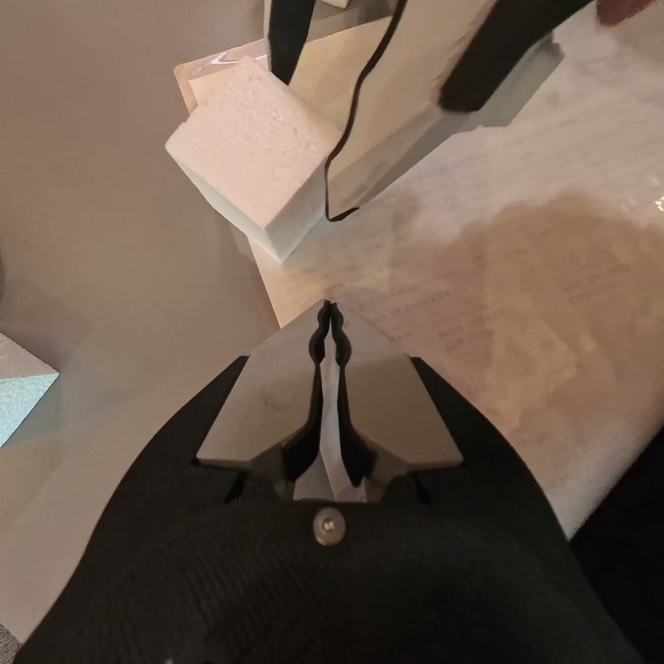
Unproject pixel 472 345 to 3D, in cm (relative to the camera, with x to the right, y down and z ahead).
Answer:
(7.6, 0.7, 15.0)

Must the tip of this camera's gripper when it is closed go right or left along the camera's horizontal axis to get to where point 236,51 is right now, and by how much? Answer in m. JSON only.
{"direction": "left", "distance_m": 0.054}

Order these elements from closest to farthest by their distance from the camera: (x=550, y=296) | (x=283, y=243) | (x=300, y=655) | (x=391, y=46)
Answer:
(x=300, y=655)
(x=391, y=46)
(x=283, y=243)
(x=550, y=296)

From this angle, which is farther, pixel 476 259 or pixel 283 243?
pixel 476 259

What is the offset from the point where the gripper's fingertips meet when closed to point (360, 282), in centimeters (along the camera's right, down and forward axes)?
(1.6, -1.2, 0.0)

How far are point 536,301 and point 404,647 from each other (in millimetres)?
164

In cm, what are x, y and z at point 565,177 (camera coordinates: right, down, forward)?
(13.1, -8.6, 15.6)

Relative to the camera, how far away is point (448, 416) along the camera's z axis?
7.5 cm

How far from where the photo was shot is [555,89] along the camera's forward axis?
0.159 metres

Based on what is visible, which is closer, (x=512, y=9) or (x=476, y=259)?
(x=512, y=9)

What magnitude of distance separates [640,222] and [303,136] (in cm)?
18.8

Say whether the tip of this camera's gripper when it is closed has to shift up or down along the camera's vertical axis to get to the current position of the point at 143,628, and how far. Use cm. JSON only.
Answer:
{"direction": "down", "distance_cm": 5.7}

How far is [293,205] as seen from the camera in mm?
111

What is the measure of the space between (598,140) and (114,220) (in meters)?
0.273

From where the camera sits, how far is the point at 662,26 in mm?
163

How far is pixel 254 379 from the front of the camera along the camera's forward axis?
0.087 meters

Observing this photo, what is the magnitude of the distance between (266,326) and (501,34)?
0.429ft

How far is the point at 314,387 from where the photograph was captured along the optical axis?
8.6 centimetres

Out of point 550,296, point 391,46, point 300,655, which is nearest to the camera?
point 300,655

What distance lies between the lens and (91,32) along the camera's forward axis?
155 mm

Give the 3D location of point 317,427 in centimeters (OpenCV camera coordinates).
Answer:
(-0.4, 2.7, 7.9)

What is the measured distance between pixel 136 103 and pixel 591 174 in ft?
0.842

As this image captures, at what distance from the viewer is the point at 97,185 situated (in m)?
0.152

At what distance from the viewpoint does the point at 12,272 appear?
0.148 meters

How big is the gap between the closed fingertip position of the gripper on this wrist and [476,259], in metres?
0.083
